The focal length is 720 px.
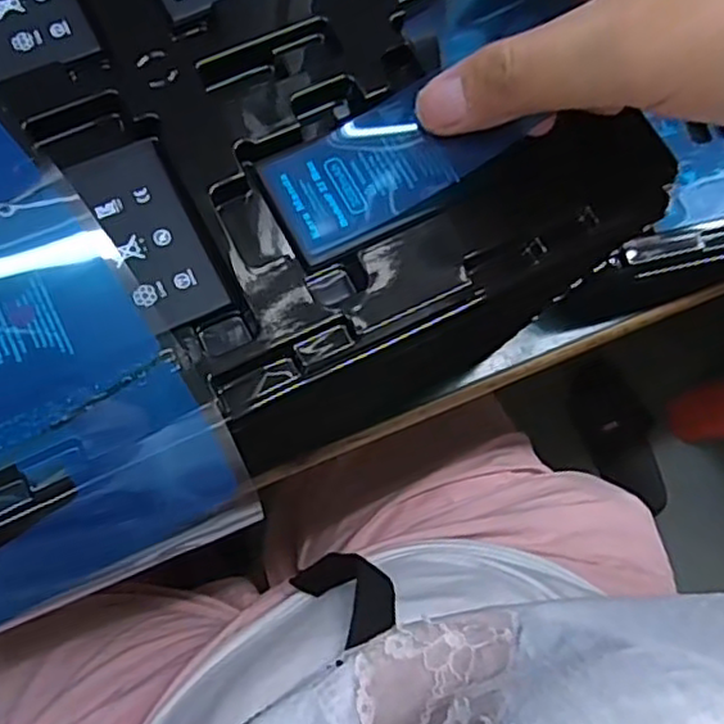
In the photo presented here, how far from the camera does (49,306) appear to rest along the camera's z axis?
19.6 cm

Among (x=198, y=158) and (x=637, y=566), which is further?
(x=637, y=566)

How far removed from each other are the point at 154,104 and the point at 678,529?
125.6 cm

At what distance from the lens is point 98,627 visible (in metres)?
0.492

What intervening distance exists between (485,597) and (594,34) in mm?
275

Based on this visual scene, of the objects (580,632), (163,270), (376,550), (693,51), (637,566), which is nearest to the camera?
(693,51)

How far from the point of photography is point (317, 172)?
22.4cm

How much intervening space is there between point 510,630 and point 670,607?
5.9 centimetres

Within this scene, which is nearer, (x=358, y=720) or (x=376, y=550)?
(x=358, y=720)

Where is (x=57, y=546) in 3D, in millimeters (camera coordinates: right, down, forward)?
(-122, 73, 269)

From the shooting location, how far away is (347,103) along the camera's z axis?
23.1cm

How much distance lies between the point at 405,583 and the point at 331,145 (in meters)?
0.244

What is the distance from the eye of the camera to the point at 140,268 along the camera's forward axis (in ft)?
0.670

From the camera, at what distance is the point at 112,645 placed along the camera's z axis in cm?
48.2

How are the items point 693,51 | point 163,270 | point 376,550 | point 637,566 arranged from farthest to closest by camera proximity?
point 637,566 → point 376,550 → point 163,270 → point 693,51

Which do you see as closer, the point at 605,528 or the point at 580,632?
the point at 580,632

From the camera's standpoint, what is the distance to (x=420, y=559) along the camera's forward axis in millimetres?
410

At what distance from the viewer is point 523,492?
0.514m

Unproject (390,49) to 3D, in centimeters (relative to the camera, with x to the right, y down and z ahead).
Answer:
(0.8, -10.0, 23.8)

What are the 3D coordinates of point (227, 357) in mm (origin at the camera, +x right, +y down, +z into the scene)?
(-38, -1, 198)

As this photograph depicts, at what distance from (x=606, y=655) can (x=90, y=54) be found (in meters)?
0.256

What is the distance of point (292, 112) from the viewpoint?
226mm

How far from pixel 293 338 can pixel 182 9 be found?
0.392 feet
